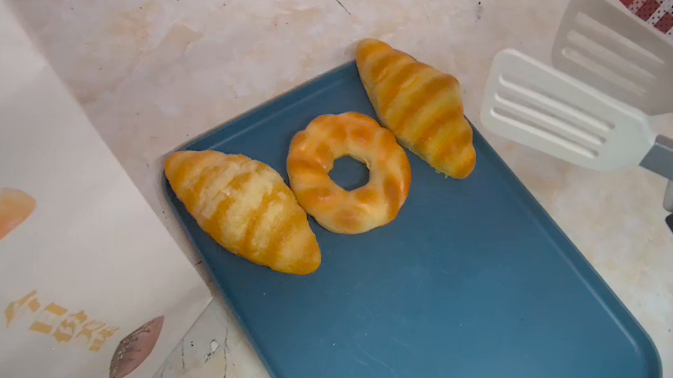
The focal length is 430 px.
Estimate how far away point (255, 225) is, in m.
0.30
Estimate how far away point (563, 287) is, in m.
0.37
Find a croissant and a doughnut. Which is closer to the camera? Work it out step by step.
Croissant: at (240, 202), depth ≈ 30.0 cm
Doughnut: at (350, 134), depth ≈ 36.5 cm
Compare the depths: 30.0 < 36.5
Closer to the camera: croissant
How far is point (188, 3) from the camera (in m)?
0.43
